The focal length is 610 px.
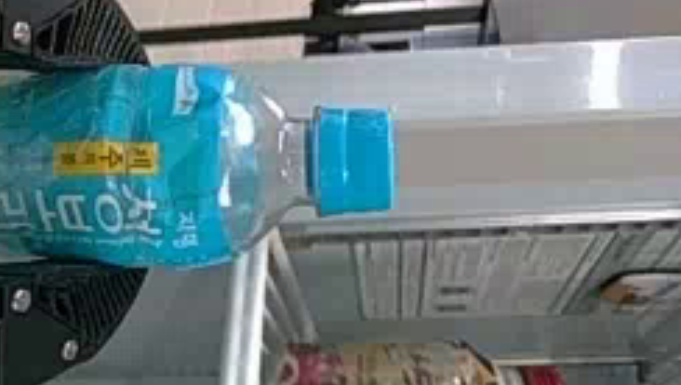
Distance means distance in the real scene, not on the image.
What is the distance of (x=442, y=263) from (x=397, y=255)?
3.0cm

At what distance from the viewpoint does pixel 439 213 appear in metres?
0.30

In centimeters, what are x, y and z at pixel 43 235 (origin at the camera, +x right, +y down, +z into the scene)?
(-7.4, 1.1, 15.1)

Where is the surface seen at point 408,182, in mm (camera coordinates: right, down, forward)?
(31, -5, 277)

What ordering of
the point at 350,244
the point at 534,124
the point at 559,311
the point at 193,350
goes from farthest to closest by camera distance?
the point at 193,350 > the point at 559,311 > the point at 350,244 > the point at 534,124

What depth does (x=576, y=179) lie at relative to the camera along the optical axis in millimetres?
274

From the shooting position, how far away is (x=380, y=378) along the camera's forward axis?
26.2 cm

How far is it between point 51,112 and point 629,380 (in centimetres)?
55.6

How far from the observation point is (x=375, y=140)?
0.16 meters

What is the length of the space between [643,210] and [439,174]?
0.11 m

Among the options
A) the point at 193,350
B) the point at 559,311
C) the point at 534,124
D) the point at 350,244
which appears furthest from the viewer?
the point at 193,350

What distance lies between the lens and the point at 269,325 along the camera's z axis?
277mm

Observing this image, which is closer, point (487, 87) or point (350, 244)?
point (487, 87)

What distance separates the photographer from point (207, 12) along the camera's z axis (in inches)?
78.38

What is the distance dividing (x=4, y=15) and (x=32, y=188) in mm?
41

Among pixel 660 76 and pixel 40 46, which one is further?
pixel 660 76

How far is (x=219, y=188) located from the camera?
14.9 cm

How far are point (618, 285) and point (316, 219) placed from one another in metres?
0.20

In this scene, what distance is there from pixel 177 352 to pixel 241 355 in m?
0.30

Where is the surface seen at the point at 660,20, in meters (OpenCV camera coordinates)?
(1.558, -0.839, 2.900)

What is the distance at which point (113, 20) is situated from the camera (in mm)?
161

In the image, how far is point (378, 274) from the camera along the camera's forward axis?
373 millimetres

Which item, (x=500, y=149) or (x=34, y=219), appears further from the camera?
(x=500, y=149)
